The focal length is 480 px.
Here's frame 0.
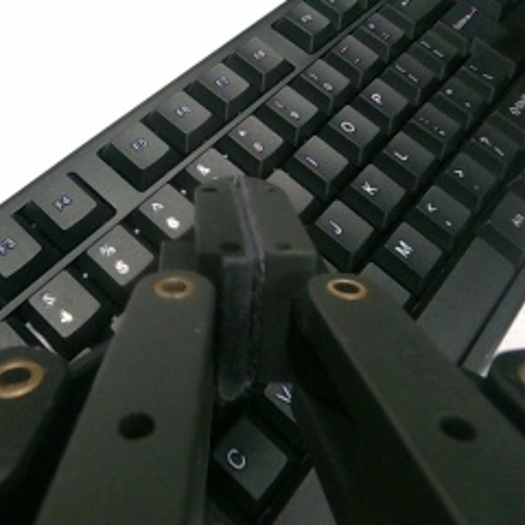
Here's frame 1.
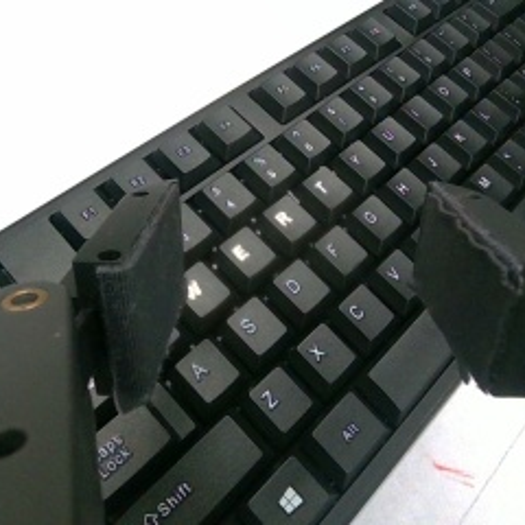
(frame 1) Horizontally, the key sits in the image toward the right.
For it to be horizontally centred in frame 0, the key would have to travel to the right.
